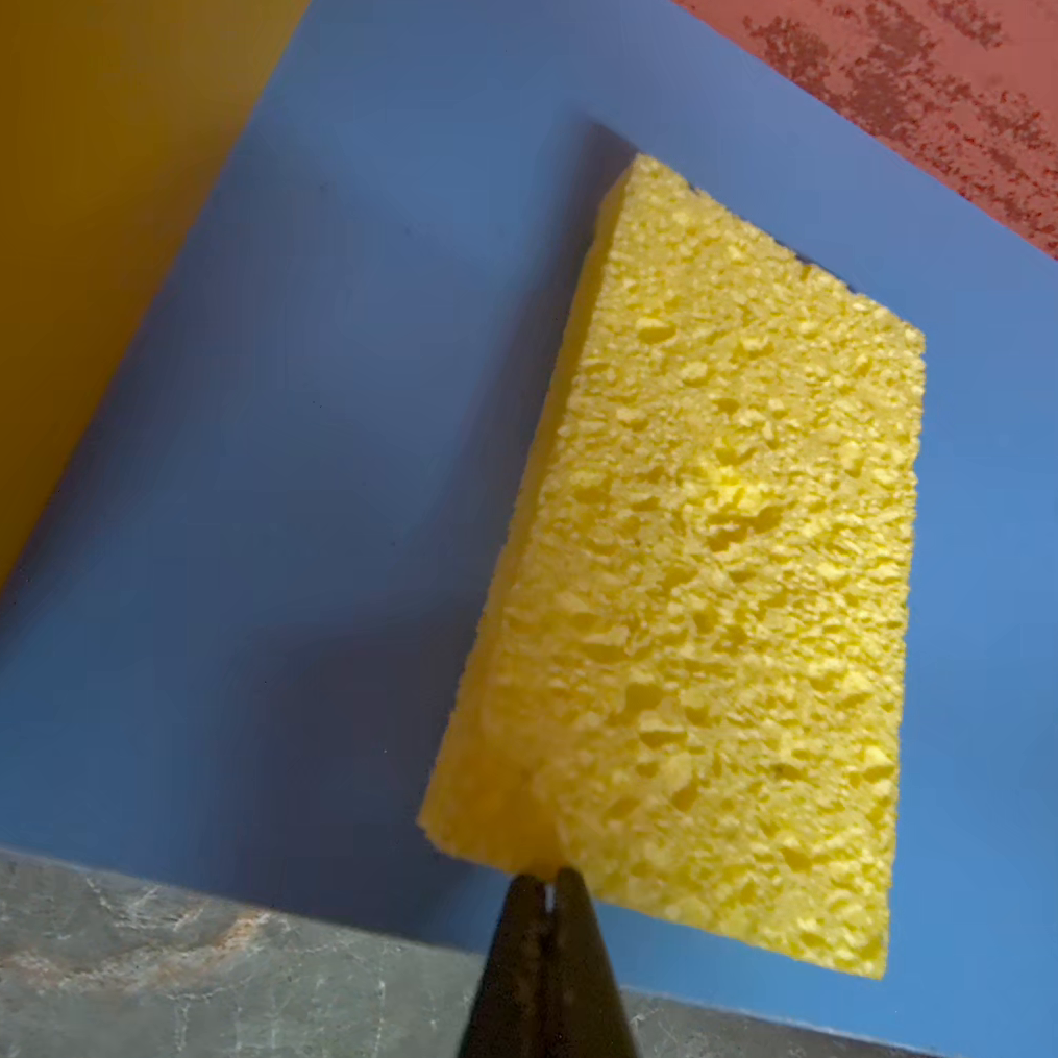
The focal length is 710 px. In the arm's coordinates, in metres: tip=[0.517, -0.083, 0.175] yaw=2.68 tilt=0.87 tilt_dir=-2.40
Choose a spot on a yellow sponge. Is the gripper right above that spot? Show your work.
Yellow sponge: at (674, 726)
Spot straight below the gripper: (511, 891)
Error right in the picture ≈ 0.020 m
Error up in the picture ≈ 0.022 m
Picture right, in the arm's axes = (cos(yaw), sin(yaw)) = (cos(2.68), sin(2.68)) = (-0.895, 0.445)
Picture up, in the arm's axes = (-sin(yaw), cos(yaw)) = (-0.445, -0.895)
Move = error right × picture right + error up × picture up = 0.020 × (-0.895, 0.445) + 0.022 × (-0.445, -0.895) = (-0.028, -0.011) m
Goal = tip + move = (0.517, -0.083) + (-0.028, -0.011) = (0.489, -0.094) m
Distance to move = √((-0.028)² + (-0.011)²) = 0.030 m
Lined up (within 0.02 m)? 0.030 ≥ 0.02, so no
